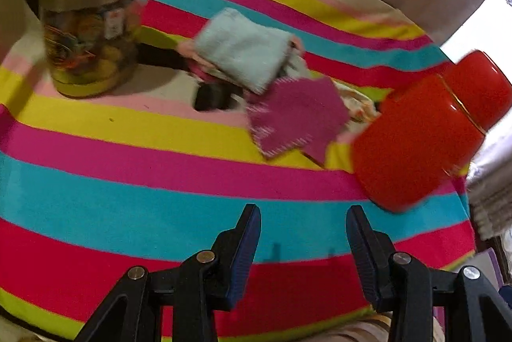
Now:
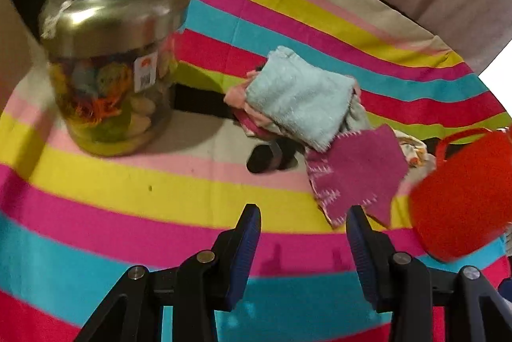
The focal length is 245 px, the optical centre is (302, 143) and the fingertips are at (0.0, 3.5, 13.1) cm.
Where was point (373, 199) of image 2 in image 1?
[308, 139]
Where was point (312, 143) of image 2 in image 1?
[249, 86]
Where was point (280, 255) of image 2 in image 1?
[214, 178]
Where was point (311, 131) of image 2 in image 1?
[247, 74]
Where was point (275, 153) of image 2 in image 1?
[216, 94]
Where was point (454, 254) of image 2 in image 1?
[398, 201]
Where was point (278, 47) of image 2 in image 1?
[225, 8]
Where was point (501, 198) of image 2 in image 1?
[441, 142]
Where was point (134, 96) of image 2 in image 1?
[104, 43]
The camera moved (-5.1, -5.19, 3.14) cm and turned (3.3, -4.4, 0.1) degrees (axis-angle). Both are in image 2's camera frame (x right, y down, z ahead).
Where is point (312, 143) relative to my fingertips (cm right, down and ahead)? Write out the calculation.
Same point in image 1: (249, 86)
Lens distortion: small
Without the rotation = (249, 86) rotated by (-3.3, 4.4, -0.1) degrees = (269, 101)
Shift in x = 269 - 312 = -43 px
Pixels from centre = 269 - 302 = -33 px
Depth = (focal length * move right - pixels from centre * move ahead) / shift = (245 * (-5.1) - (-33) * 3.14) / (-43) = (-1249.5 - (-103.62)) / (-43) = -1145.88 / (-43) = 26.6 cm
Right of the camera = (x - centre x) * depth / focal length = (312 - 302) * 26.6 / 245 = 1.1 cm
Down from the camera = (y - centre y) * depth / focal length = (143 - 143) * 26.6 / 245 = 0.0 cm
From the fingertips = (right, down, depth) - fingertips = (1.1, 0.0, 26.6) - (0.0, 3.5, 13.1) = (1.1, -3.5, 13.5) cm
Would the fingertips close on that exact spot? no
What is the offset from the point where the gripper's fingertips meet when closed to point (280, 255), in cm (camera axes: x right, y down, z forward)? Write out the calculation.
Same point in image 1: (214, 178)
Lens distortion: too large to triangulate
Estimated depth ~ 19.9 cm
Right of the camera ~ -1.9 cm
Down from the camera ~ 9.8 cm
From the fingertips = (right, down, depth) - fingertips = (-1.9, 9.8, 19.9) - (0.0, 3.5, 13.1) = (-1.9, 6.3, 6.8) cm
Would the fingertips close on that exact spot? no
